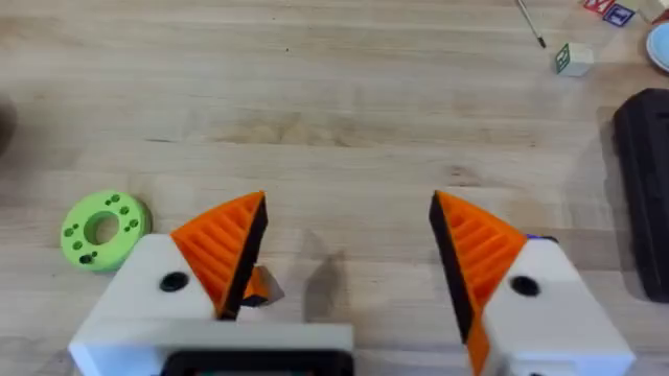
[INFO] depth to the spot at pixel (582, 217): 438 mm
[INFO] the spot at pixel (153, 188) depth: 451 mm
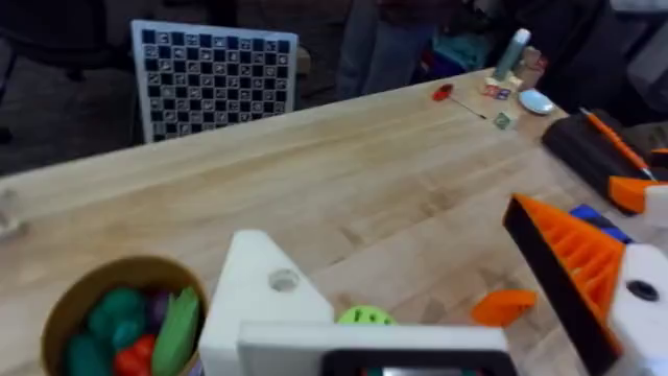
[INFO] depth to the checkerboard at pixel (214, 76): 1590 mm
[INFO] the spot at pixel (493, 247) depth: 618 mm
